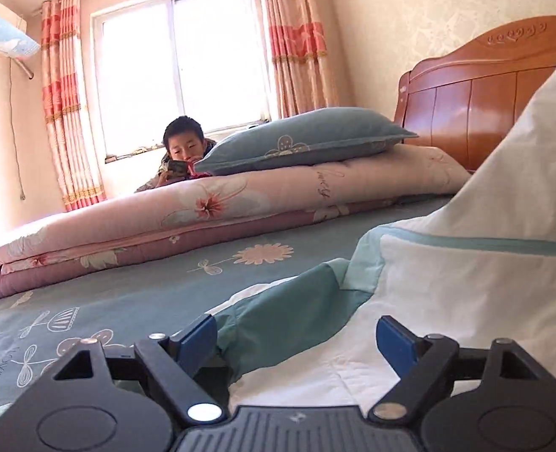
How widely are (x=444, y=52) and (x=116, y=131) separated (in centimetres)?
237.1

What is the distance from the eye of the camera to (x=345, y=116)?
1014mm

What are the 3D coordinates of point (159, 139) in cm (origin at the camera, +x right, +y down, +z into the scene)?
(-96.9, -70.6, 238.7)

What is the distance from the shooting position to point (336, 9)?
206.9 cm

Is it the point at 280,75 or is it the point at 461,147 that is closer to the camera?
the point at 461,147

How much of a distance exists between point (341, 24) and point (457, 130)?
1554mm

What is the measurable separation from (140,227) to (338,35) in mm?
2215

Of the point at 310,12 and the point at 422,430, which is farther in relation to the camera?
the point at 310,12

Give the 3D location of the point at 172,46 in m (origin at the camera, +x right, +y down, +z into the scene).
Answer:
(-0.897, -1.495, 2.221)

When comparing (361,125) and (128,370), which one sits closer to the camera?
(128,370)

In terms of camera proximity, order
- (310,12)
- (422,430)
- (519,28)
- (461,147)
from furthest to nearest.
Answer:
(310,12), (461,147), (519,28), (422,430)

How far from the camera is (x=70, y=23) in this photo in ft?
6.065

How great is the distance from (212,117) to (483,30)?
206.3cm

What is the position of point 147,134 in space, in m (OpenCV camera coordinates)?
(-1.067, -0.753, 2.352)

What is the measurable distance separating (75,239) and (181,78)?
76.31 inches

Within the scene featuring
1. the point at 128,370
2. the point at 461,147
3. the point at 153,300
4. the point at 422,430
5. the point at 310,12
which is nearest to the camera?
the point at 422,430

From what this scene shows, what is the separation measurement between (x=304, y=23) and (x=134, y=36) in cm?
141.8

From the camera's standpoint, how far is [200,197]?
34.49 inches

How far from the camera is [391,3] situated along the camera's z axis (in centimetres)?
144.1

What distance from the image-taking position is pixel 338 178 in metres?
0.931

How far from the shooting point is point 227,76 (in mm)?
2390

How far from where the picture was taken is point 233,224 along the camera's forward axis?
0.914 meters

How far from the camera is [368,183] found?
950 mm
